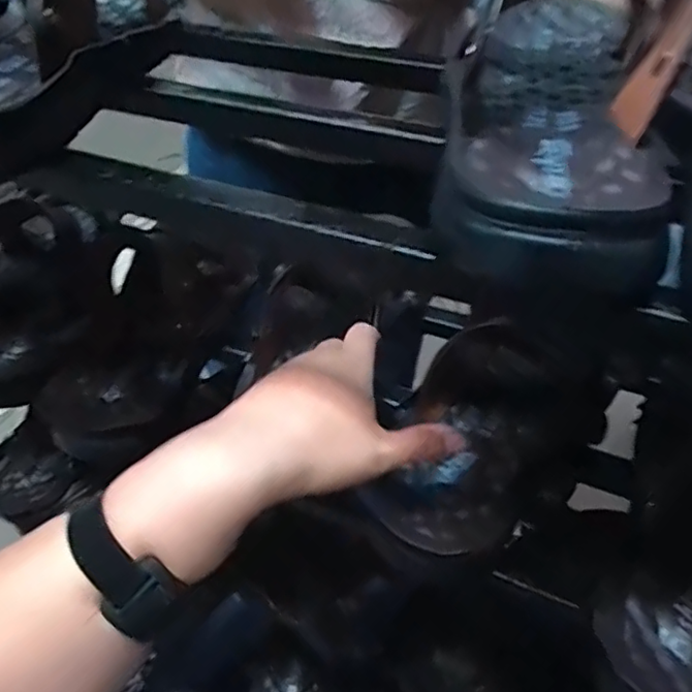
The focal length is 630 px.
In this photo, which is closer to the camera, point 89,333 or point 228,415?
point 228,415

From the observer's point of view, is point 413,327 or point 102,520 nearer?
point 102,520

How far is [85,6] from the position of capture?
1.188 feet

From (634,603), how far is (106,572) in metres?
0.28

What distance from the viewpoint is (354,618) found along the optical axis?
59.8 cm

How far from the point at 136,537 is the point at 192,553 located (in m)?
0.03

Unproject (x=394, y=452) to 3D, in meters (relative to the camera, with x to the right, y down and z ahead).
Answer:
(0.027, 0.061, 0.364)

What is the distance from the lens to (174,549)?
319mm

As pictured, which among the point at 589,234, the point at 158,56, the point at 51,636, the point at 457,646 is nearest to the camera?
the point at 589,234

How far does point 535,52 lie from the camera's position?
37.7 cm

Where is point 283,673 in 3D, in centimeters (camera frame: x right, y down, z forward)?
(-7.3, 38.2, 75.5)

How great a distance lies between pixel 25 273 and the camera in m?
0.60

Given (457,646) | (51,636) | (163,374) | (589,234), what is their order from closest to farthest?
(589,234)
(51,636)
(163,374)
(457,646)

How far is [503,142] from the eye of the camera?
0.897 ft

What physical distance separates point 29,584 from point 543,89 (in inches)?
14.53

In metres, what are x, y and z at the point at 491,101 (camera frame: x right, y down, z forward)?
(0.073, -0.123, 0.314)

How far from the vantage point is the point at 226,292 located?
1.874 feet

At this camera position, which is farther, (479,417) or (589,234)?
(479,417)

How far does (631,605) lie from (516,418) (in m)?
0.14

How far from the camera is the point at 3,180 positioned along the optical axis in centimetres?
32.0

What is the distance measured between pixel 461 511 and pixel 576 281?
0.673 ft

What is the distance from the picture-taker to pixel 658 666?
33.0 centimetres

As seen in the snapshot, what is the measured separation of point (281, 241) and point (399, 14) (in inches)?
10.38
